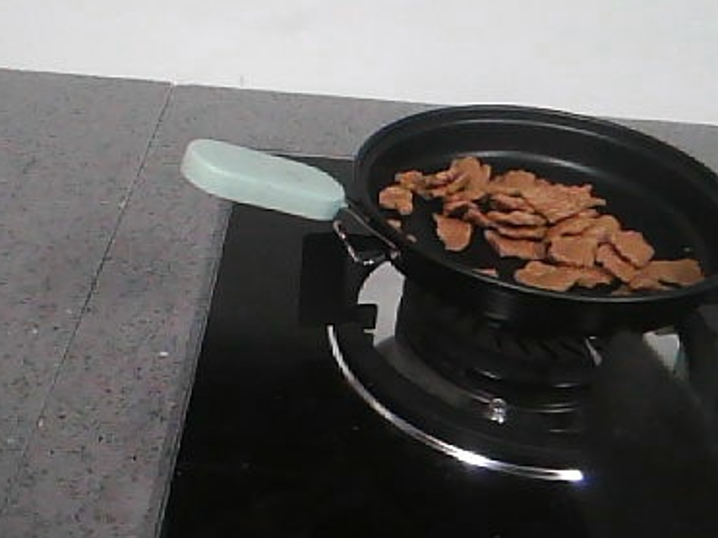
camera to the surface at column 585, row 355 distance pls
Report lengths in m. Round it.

0.41

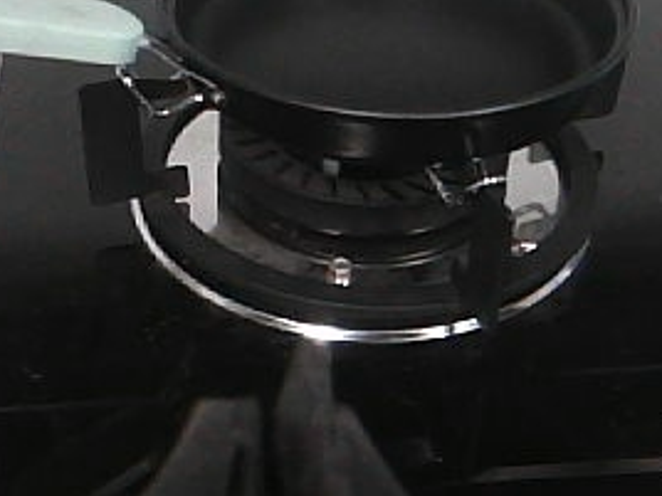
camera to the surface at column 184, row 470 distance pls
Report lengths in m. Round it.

0.10

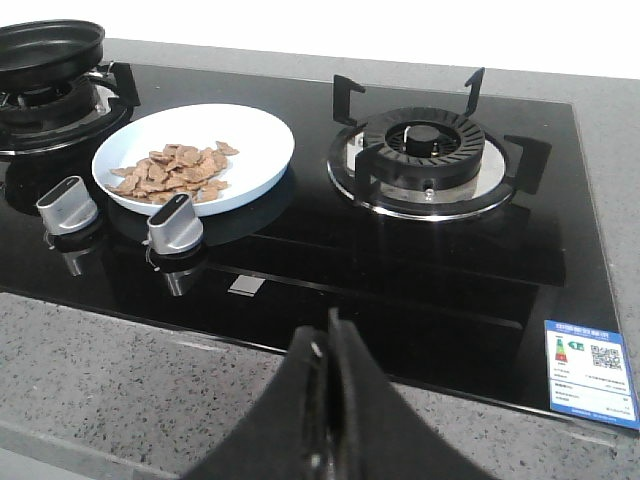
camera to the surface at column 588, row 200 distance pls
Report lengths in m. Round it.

0.43

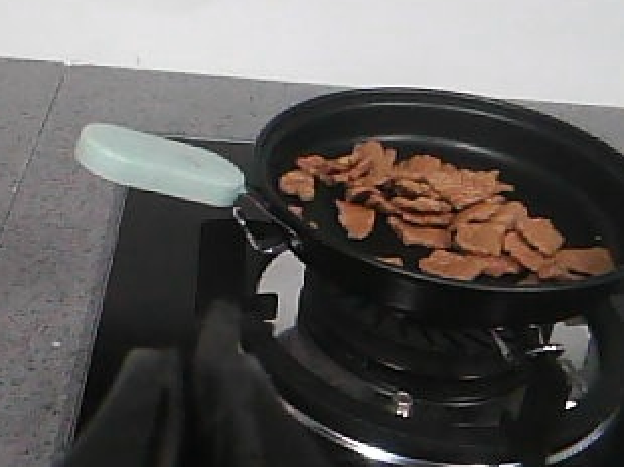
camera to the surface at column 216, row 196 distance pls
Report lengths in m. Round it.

0.36

